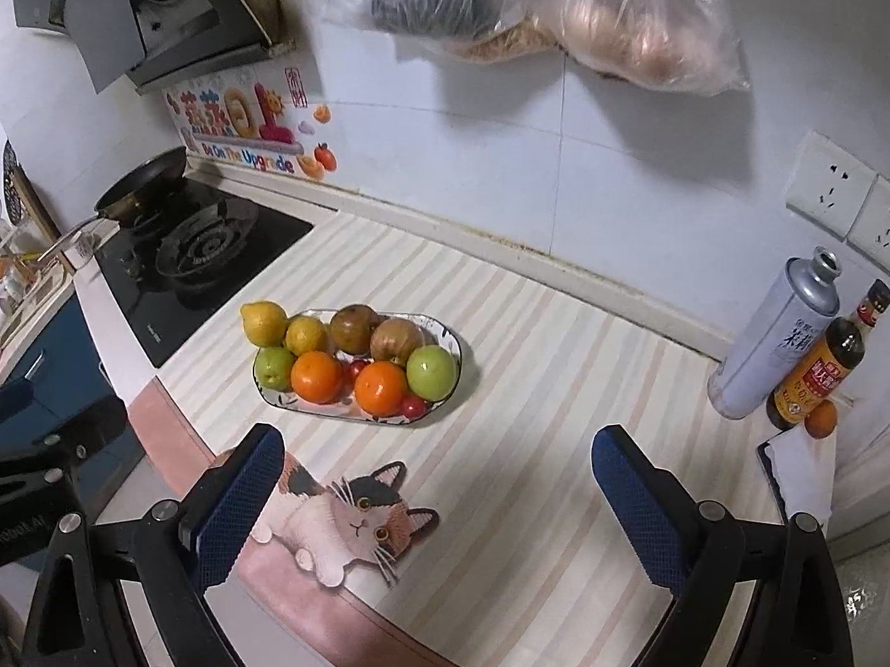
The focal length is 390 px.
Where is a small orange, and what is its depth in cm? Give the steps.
Position in the image: (381, 386)
Edge pixels: (380, 361), (380, 417)
Size in the image = 417 - 361 = 56 px
True size ≈ 6.2 cm
Distance = focal length × true size / size in the image = 390 × 6.2 / 56 = 43.2 cm
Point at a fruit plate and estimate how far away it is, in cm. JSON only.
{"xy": [437, 332], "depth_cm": 49.9}
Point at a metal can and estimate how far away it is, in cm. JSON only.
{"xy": [748, 389], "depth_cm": 34.5}
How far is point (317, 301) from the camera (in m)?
0.59
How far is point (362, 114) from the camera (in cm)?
54.2
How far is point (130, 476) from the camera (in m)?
1.17
